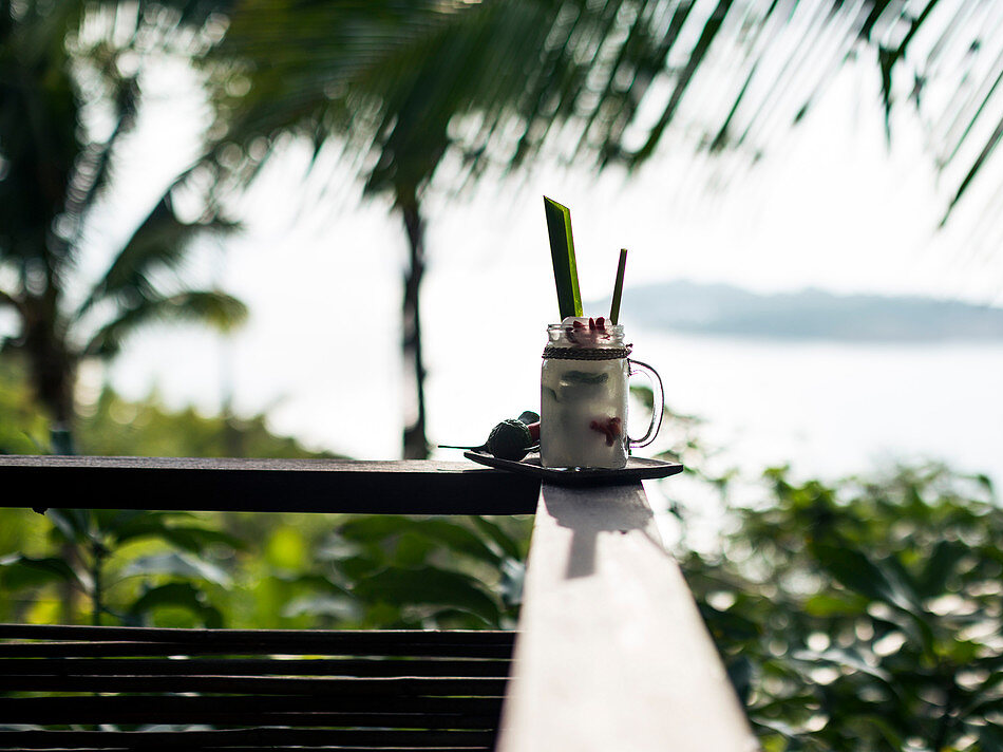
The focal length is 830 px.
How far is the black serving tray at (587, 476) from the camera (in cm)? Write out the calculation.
Opposite edges: (466, 458), (683, 466)
Actual size ≈ 23.4 cm
Size in pixels = √((683 − 466)² + (466 − 458)²) = 217 px
Depth = focal length × actual size / size in pixels = 830 × 23.4 / 217 = 89.5 cm
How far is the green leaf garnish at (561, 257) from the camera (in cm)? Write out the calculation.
Opposite edges: (555, 201), (572, 316)
Actual size ≈ 12.5 cm
Size in pixels = √((572 − 555)² + (316 − 201)²) = 116 px
Depth = focal length × actual size / size in pixels = 830 × 12.5 / 116 = 89.4 cm
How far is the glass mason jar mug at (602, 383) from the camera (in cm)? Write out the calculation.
Opposite edges: (601, 316), (601, 467)
Actual size ≈ 15.9 cm
Size in pixels = 467 − 316 = 151 px
Depth = focal length × actual size / size in pixels = 830 × 15.9 / 151 = 87.4 cm
